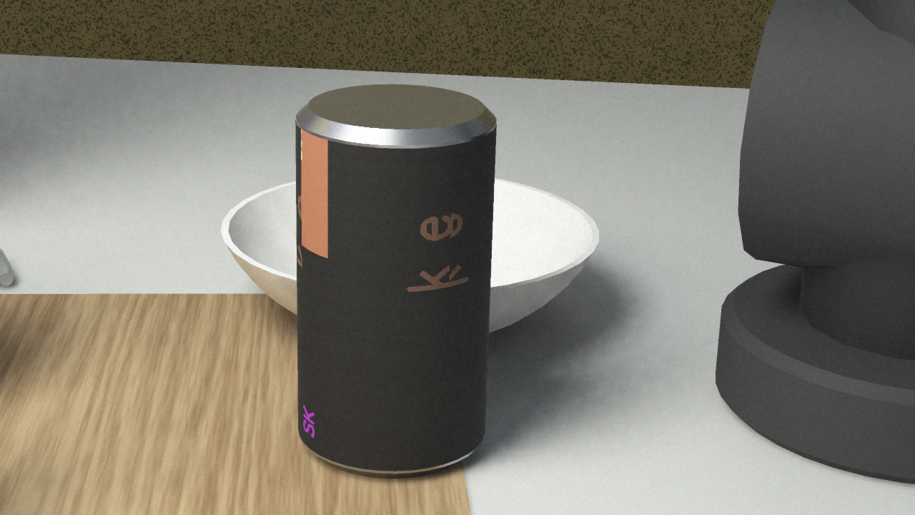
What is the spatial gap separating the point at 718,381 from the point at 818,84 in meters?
0.128

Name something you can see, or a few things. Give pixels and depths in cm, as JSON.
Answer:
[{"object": "can", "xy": [393, 277], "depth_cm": 49.3}]

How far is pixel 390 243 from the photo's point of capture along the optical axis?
0.489 meters

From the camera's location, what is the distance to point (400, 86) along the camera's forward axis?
532 mm

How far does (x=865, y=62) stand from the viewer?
518mm

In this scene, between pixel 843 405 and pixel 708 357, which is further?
pixel 708 357

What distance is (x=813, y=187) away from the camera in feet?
1.729

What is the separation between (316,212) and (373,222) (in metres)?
0.022

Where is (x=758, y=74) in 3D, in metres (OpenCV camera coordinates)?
(0.103, -0.063, 0.529)

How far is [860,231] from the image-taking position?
52.8 centimetres

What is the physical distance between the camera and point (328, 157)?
487 mm

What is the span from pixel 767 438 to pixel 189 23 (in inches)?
108.84

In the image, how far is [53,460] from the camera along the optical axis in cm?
52.8

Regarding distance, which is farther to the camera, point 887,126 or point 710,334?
point 710,334

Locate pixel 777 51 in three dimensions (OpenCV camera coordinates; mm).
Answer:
(110, -70, 530)

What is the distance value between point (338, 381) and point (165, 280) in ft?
0.669

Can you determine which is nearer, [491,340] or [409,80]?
[491,340]

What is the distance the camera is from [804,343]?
21.84 inches
